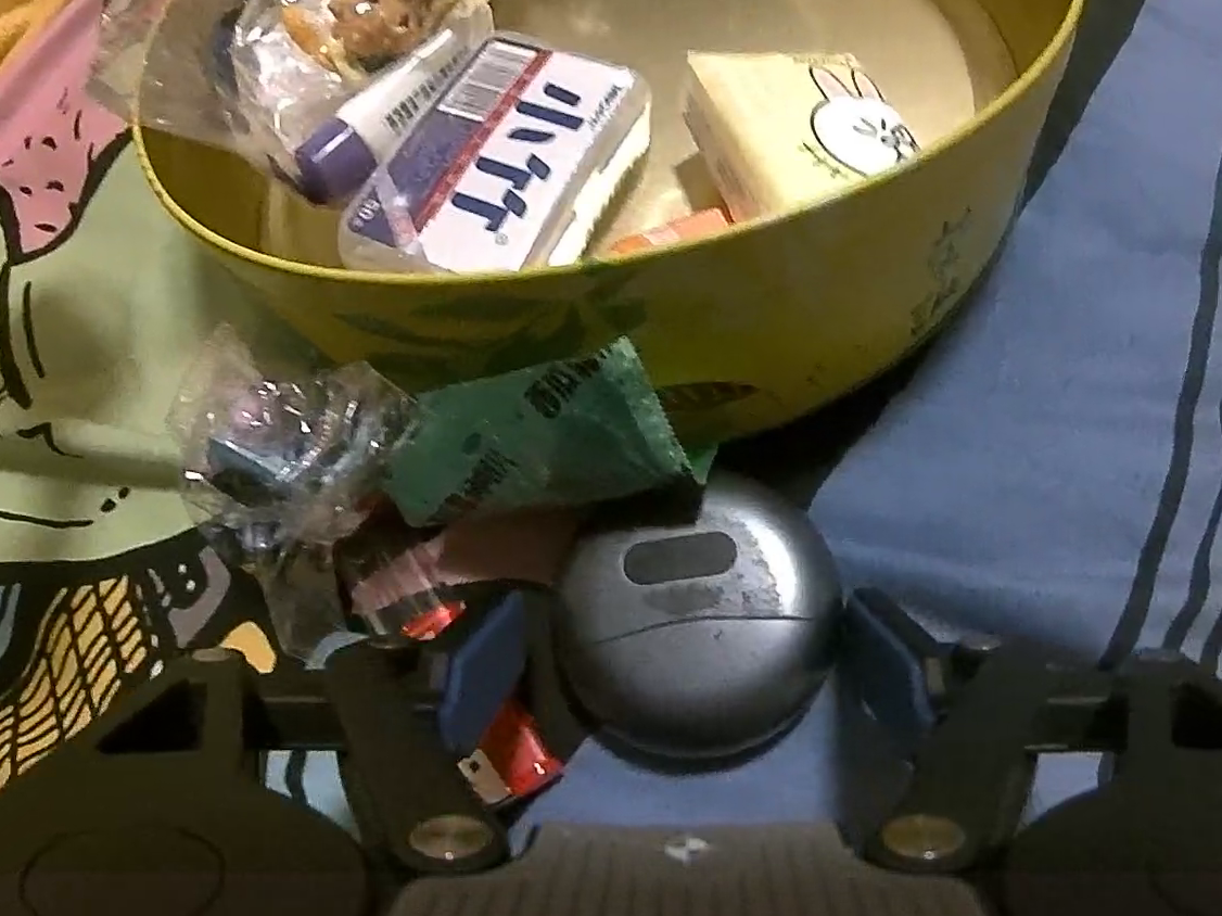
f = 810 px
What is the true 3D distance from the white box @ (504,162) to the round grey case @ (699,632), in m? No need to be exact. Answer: About 0.13m
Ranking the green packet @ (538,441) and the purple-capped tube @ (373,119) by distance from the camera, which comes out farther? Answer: The purple-capped tube
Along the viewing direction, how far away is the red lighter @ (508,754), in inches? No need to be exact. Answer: About 6in
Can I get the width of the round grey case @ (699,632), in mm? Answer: About 59mm
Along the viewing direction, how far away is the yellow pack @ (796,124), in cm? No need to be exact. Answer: About 19cm
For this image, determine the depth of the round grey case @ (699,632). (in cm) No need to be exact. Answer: About 15cm
